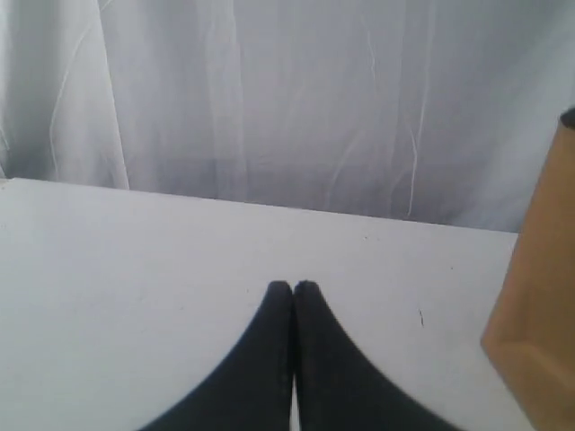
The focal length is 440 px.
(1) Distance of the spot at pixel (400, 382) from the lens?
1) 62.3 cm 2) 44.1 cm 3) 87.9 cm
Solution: 2)
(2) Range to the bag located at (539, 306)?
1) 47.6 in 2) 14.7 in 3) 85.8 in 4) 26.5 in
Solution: 2)
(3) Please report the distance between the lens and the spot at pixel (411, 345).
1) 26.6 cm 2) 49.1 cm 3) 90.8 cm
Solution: 2)
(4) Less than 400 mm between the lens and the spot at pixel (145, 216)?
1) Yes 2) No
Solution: 2)
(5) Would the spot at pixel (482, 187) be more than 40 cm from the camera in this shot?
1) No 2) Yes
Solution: 2)
